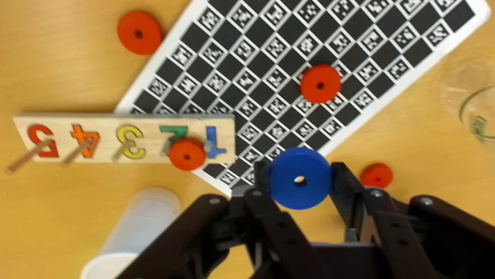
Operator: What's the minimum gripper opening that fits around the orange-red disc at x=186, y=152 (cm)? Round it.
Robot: 4
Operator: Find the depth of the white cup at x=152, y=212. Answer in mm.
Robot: 312
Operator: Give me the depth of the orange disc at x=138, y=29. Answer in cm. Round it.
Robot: 24
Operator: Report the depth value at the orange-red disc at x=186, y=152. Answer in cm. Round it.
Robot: 28
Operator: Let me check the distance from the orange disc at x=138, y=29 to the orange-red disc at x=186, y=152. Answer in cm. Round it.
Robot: 12
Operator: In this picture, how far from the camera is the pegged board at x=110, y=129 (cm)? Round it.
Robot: 28
